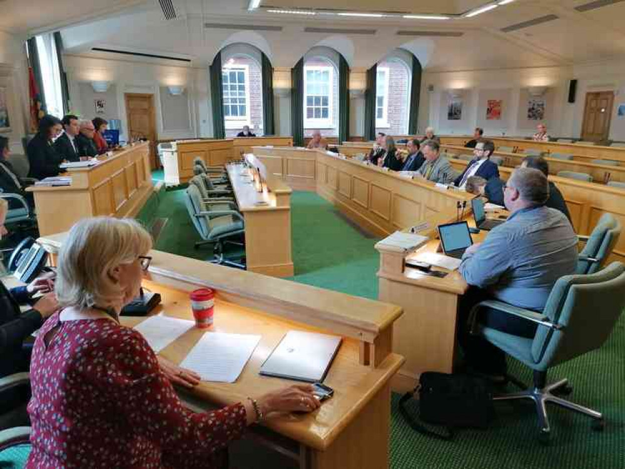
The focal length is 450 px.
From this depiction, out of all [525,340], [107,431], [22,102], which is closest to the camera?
[107,431]

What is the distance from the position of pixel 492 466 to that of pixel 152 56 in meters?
13.1

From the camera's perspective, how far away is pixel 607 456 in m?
2.16

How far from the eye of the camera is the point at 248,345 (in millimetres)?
1646

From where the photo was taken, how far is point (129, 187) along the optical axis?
7.02m

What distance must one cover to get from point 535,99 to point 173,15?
11.0 metres

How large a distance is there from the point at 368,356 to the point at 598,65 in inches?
576

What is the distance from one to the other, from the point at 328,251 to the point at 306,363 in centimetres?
395

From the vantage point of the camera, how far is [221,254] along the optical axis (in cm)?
482

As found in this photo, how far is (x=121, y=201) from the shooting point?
6.35 metres

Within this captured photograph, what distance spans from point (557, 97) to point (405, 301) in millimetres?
14057

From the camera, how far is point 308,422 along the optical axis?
1.25 metres

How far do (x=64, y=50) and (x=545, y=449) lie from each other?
12272mm

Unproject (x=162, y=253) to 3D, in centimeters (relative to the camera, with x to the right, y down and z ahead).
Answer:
(-79, 10, 238)

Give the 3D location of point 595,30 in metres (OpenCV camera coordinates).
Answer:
(7.12, -5.12, 11.29)

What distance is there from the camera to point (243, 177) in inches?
266

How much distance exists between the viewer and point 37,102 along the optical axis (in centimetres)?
800

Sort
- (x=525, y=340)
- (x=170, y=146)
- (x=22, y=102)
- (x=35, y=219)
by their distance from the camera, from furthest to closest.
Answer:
(x=170, y=146) → (x=22, y=102) → (x=35, y=219) → (x=525, y=340)

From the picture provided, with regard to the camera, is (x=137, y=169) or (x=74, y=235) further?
(x=137, y=169)

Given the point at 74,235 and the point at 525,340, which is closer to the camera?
the point at 74,235

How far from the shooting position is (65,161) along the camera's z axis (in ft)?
17.9

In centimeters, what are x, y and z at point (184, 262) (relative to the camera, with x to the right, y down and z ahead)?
(-63, 14, 219)

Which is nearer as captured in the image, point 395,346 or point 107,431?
point 107,431
